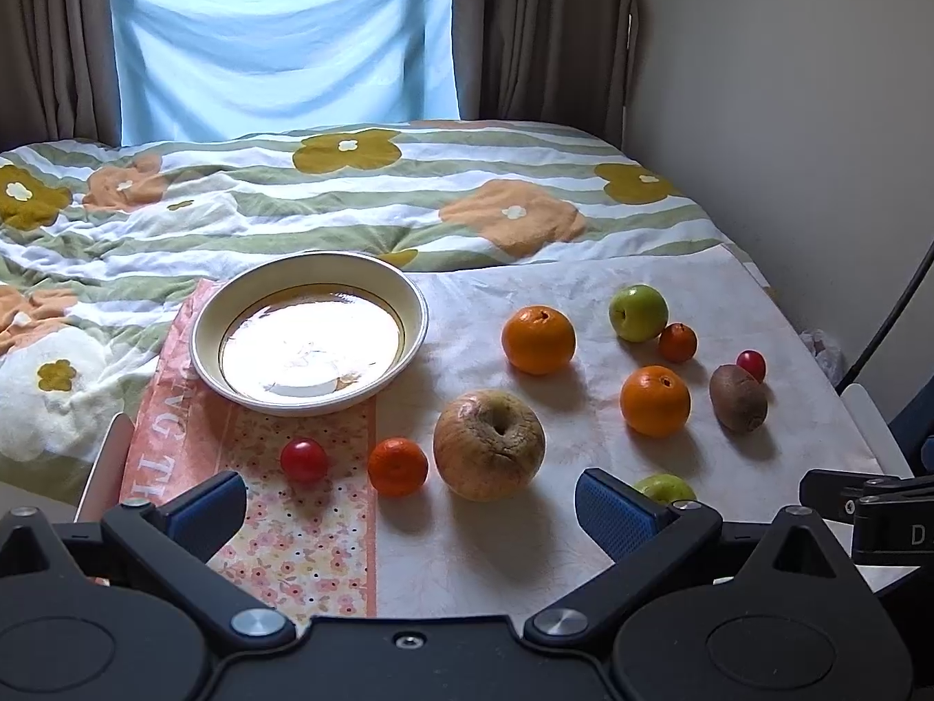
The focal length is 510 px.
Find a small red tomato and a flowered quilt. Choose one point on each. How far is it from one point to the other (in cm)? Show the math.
Small red tomato: pixel (303, 459), depth: about 33.2 cm
Flowered quilt: pixel (40, 273), depth: about 85.9 cm
Difference across the image: about 74.3 cm
Depth difference = 85.9 - 33.2 = 52.7 cm
Total distance = sqrt(difference across the image^2 + depth difference^2) = sqrt(74.3^2 + 52.7^2) = 91.1 cm
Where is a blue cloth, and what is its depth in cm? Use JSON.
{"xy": [330, 34], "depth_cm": 137.6}
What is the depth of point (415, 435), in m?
0.373
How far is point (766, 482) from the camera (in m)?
0.328
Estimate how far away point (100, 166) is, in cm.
117.2
